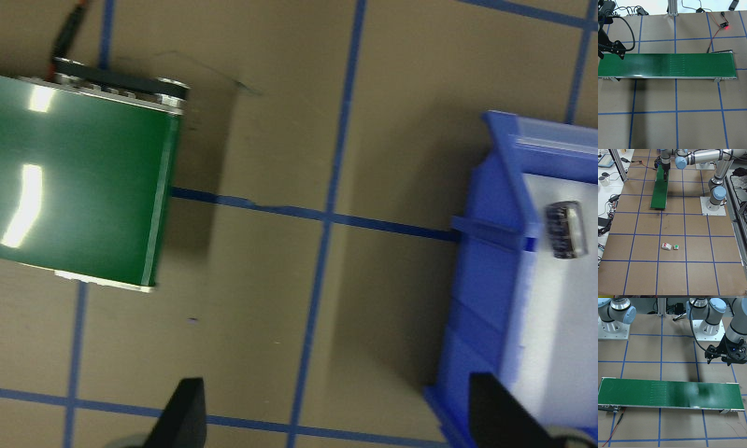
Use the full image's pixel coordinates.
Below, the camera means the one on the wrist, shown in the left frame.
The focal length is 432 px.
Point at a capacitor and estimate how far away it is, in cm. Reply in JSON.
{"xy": [566, 228], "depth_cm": 45.0}
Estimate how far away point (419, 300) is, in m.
0.470
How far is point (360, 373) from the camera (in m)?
0.477
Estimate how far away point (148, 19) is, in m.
0.414
